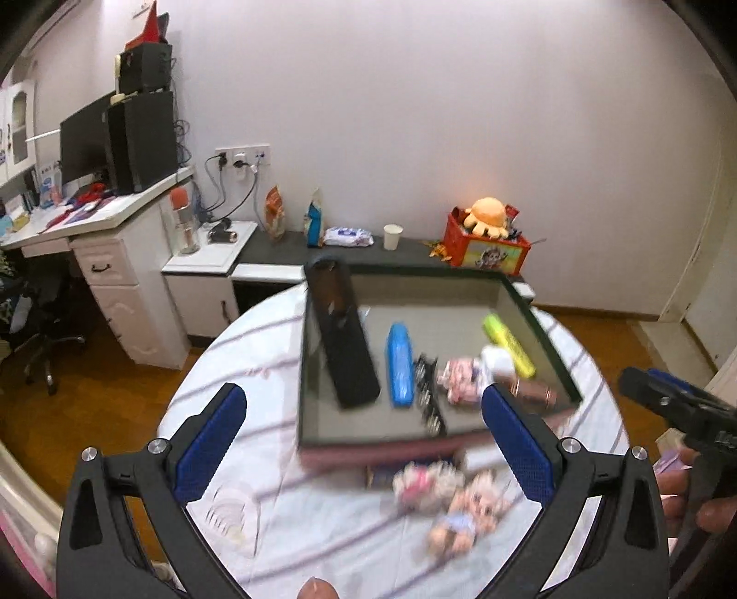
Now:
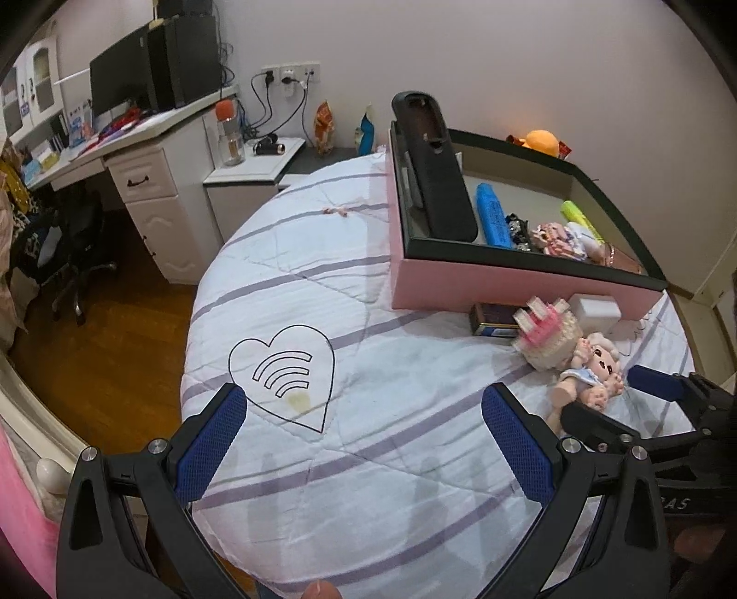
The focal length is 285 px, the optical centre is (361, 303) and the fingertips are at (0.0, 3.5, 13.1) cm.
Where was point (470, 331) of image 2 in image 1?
[363, 483]
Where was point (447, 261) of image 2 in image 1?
[336, 446]
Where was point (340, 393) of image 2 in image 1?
[265, 532]
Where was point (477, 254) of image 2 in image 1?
[360, 441]
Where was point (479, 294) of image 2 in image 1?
[366, 460]
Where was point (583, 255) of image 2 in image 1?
[489, 391]
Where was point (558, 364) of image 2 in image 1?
[438, 508]
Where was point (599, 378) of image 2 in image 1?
[473, 521]
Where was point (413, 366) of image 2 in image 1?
[315, 514]
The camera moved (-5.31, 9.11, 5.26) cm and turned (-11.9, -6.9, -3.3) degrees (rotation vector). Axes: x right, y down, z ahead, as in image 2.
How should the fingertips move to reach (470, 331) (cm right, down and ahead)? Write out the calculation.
Match in image 1: (363, 483)
Lens distortion: too large to triangulate
Estimated depth: about 18.3 cm
Right of the camera: about 7.4 cm
Down from the camera: about 1.9 cm
Offset = (right, down, depth) - fingertips = (7.4, 1.9, 18.3) - (0.0, 3.5, 13.1) = (7.4, -1.6, 5.2) cm
Between the fingers? no
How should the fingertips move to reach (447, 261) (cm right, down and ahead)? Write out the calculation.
Match in image 1: (336, 446)
Lens distortion: too large to triangulate
Estimated depth: about 15.9 cm
Right of the camera: about 5.1 cm
Down from the camera: about -2.4 cm
Offset = (right, down, depth) - fingertips = (5.1, -2.4, 15.9) - (0.0, 3.5, 13.1) = (5.1, -5.9, 2.8) cm
Between the fingers? no
